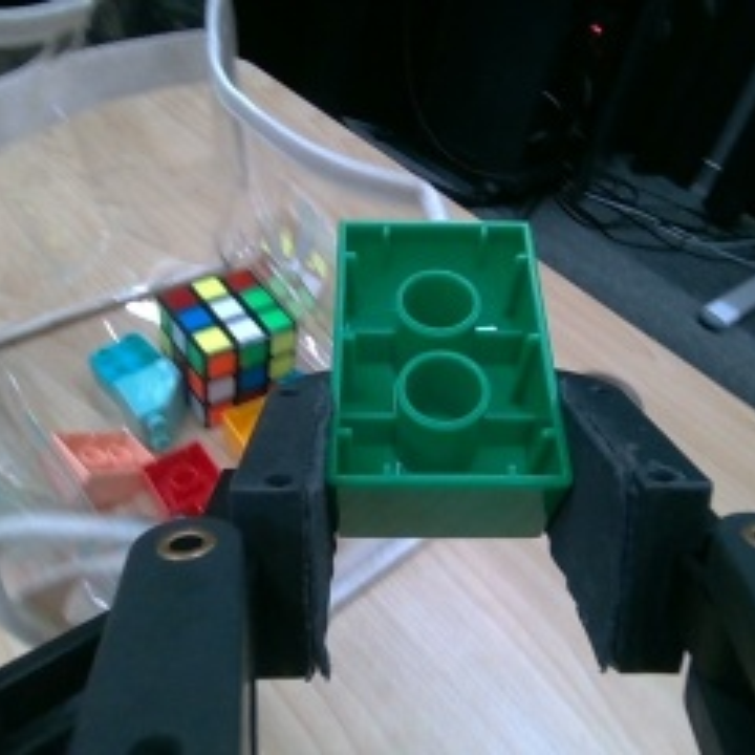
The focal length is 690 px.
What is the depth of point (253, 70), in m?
0.719
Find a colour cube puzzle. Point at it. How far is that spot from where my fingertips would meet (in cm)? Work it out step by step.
Where the fingertips would meet: at (437, 418), depth: about 11.2 cm
Colour cube puzzle: at (228, 328), depth: about 35.4 cm
Forward = object depth - fingertip depth = 35.4 - 11.2 = 24.2 cm
Right of the fingertips: about -8.9 cm
Down from the fingertips: about -3.2 cm
Total distance = sqrt(forward^2 + right^2 + down^2) = sqrt(24.2^2 + (-8.9)^2 + (-3.2)^2) = 26.0 cm
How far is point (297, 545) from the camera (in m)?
0.069
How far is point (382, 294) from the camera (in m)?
0.098
